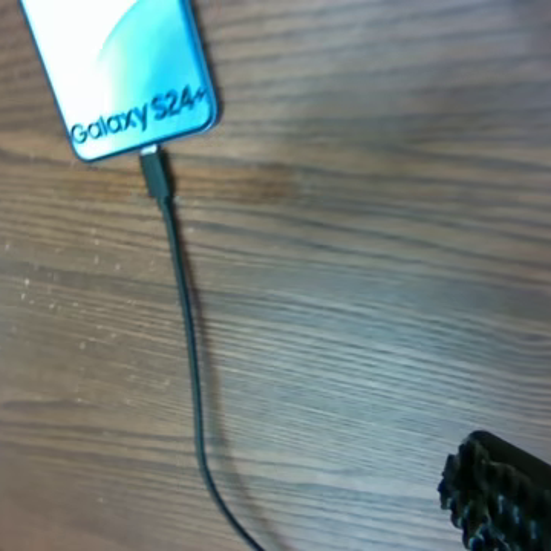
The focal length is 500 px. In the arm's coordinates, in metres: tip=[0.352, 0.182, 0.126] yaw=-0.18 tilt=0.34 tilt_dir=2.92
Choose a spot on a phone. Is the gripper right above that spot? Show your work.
Phone: pixel (118, 46)
Going straight down, the gripper lands at: (328, 235)
Error right in the image ≈ -0.091 m
Error up in the image ≈ 0.074 m
Image right, in the arm's axes = (cos(yaw), sin(yaw)) = (cos(-0.18), sin(-0.18)) = (0.984, -0.179)
Image up, in the arm's axes = (-sin(yaw), cos(yaw)) = (0.179, 0.984)
Move = error right × image right + error up × image up = -0.091 × (0.984, -0.179) + 0.074 × (0.179, 0.984) = (-0.076, 0.089) m
New position = tip + move = (0.352, 0.182) + (-0.076, 0.089) = (0.276, 0.271) m
Distance to move = √((-0.076)² + 0.089²) = 0.117 m
Lined up (within 0.02 m)? 0.117 ≥ 0.02, so no
